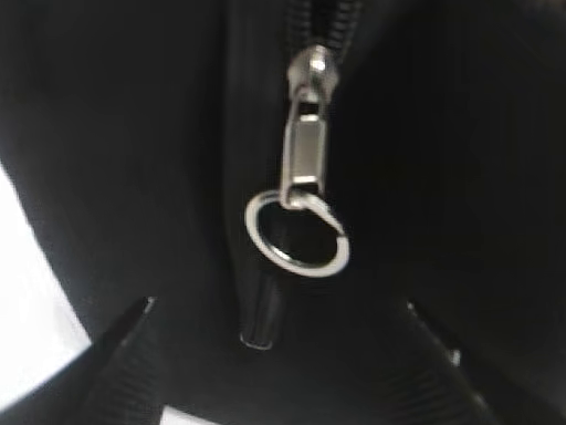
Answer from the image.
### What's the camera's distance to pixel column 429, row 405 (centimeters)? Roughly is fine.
9 centimeters

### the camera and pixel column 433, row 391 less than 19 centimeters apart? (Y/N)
Y

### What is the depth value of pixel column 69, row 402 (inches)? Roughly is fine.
3 inches

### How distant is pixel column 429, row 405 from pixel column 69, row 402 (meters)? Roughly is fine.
0.06 meters

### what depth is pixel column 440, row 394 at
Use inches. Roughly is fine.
3 inches

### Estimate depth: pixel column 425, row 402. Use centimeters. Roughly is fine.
10 centimeters

